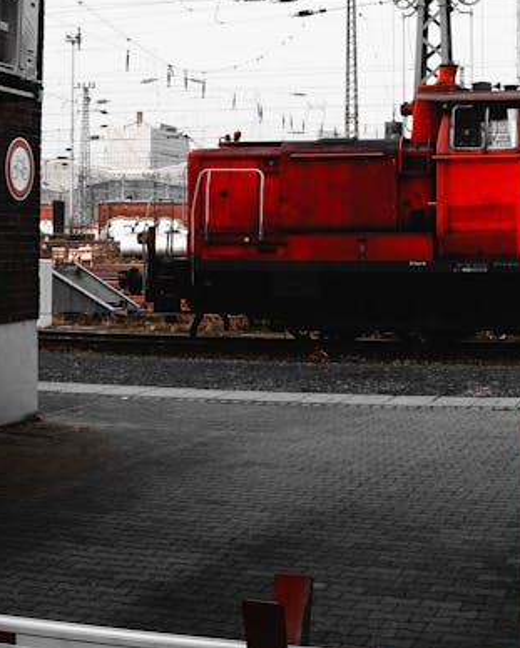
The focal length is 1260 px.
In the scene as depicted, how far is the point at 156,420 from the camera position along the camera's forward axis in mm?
11573

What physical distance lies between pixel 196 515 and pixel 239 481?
993mm

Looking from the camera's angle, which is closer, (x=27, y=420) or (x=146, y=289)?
(x=27, y=420)

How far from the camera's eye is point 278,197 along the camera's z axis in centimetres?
1804

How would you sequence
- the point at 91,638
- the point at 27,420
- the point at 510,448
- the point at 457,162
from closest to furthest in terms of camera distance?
1. the point at 91,638
2. the point at 510,448
3. the point at 27,420
4. the point at 457,162

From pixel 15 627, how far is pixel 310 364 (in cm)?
1302

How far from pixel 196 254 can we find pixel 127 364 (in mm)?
2480

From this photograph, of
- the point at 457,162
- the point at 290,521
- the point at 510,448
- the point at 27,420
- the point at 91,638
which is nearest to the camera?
the point at 91,638

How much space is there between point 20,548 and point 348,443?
3.75 meters

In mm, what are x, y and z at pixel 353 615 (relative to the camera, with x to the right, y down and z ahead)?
(424, 1292, 5820)

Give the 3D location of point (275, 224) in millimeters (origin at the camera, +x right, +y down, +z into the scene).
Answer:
(219, -1433, 17976)

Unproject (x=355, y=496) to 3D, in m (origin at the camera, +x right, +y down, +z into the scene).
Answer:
(0.62, 1.10, 8.25)

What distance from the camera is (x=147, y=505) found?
8.11 meters

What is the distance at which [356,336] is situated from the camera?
1876 cm

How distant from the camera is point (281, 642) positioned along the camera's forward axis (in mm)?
2738

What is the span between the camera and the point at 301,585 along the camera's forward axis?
2920 mm

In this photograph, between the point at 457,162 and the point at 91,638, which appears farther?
the point at 457,162

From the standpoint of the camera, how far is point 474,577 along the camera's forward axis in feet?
21.1

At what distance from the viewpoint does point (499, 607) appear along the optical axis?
235 inches

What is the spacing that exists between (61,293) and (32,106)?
11.2 metres

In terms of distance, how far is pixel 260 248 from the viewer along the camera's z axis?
17.9 metres

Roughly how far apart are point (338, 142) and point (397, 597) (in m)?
12.5

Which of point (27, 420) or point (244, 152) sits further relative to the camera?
point (244, 152)
